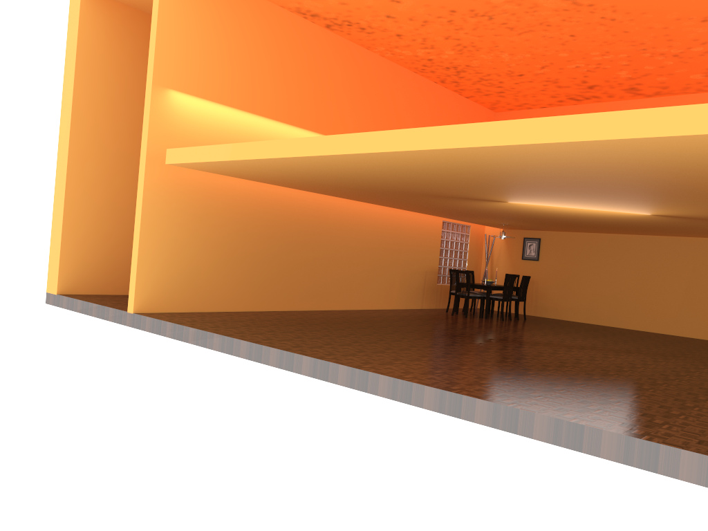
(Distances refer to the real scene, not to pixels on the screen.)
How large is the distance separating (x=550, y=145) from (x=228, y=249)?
5045 millimetres

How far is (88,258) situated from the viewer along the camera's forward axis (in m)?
8.70

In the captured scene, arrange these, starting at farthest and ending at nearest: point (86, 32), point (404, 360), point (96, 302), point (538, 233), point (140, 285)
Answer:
point (538, 233) → point (86, 32) → point (96, 302) → point (140, 285) → point (404, 360)

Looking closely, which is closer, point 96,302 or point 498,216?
point 96,302

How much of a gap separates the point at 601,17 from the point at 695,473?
251 inches

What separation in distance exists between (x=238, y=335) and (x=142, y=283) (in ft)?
5.85

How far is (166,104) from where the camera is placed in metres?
7.20

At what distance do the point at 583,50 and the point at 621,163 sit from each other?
5.45 meters

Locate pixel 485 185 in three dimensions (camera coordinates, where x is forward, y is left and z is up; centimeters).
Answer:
(622, -134, 81)

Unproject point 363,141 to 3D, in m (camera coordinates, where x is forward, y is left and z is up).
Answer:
(4.92, -0.07, 1.00)

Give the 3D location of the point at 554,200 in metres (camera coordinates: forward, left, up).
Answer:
(6.93, -2.26, 0.74)

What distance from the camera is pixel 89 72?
8.51m

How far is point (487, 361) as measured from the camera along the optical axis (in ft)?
19.0

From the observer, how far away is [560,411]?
3976 millimetres

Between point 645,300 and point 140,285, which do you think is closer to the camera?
point 140,285

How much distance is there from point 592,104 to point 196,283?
27.5 feet

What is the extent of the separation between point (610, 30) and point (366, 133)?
5125mm

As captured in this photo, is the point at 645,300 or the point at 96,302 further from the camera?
the point at 645,300

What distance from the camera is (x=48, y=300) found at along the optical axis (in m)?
8.58

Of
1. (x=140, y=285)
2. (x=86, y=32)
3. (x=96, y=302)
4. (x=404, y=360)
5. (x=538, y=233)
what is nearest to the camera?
(x=404, y=360)

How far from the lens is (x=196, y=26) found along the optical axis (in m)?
7.42

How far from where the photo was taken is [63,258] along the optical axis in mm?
8446

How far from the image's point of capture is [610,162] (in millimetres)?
4366
